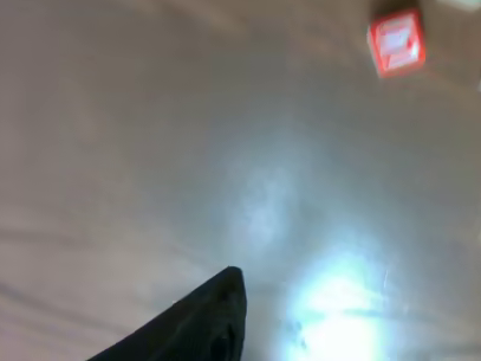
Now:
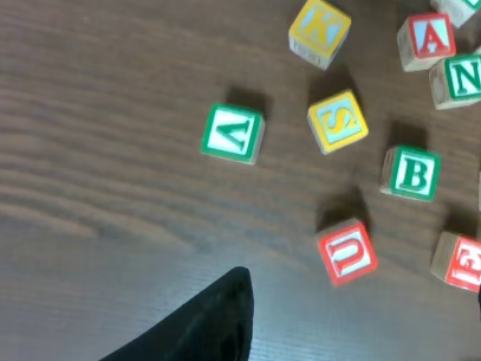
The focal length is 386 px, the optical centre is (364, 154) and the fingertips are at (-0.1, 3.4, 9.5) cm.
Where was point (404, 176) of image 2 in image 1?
out of view
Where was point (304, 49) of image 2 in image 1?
out of view
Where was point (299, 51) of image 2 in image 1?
out of view
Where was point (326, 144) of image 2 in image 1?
out of view
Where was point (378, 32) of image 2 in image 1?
out of view
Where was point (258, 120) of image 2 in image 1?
out of view
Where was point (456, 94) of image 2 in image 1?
out of view
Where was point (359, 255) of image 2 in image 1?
[408, 47]
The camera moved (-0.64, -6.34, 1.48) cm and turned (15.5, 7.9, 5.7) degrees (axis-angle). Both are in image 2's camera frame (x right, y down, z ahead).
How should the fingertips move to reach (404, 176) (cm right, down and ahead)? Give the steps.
Same point in image 1: out of view, so can't triangulate
Estimated depth ≈ 24.4 cm
Right of the camera = (x - centre x) × depth / focal length = (404 - 364) × 24.4 / 386 = 2.5 cm
Down from the camera = (y - centre y) × depth / focal length = (176 - 154) × 24.4 / 386 = 1.4 cm
Offset = (right, down, depth) - fingertips = (2.5, 1.4, 24.4) - (-0.1, 3.4, 9.5) = (2.6, -2.0, 14.9) cm
If I closed now, would that point be between the fingertips? no
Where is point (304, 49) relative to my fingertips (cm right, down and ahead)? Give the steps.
Same point in image 1: out of view, so can't triangulate
Estimated depth ≈ 24.9 cm
Right of the camera = (x - centre x) × depth / focal length = (304 - 364) × 24.9 / 386 = -3.9 cm
Down from the camera = (y - centre y) × depth / focal length = (49 - 154) × 24.9 / 386 = -6.8 cm
Offset = (right, down, depth) - fingertips = (-3.9, -6.8, 24.9) - (-0.1, 3.4, 9.5) = (-3.8, -10.2, 15.4) cm
If I closed now, would that point be between the fingertips? no
